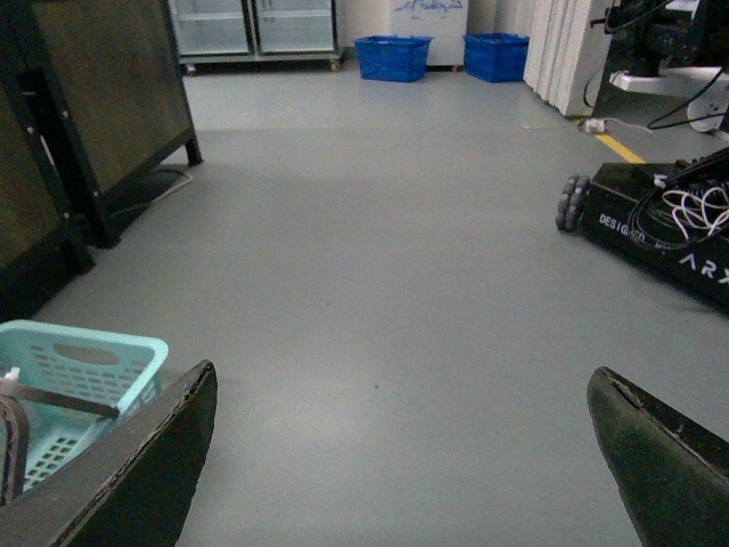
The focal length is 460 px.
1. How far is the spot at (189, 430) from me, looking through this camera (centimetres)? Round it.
8 cm
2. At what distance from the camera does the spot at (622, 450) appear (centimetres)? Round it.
9 cm
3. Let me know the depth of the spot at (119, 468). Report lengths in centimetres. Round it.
7 cm
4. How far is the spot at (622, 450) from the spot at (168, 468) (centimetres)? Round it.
8 cm
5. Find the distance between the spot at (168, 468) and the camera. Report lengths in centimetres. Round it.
8 cm
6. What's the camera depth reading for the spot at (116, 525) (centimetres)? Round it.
7 cm
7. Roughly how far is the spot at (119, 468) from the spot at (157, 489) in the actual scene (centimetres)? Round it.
1 cm
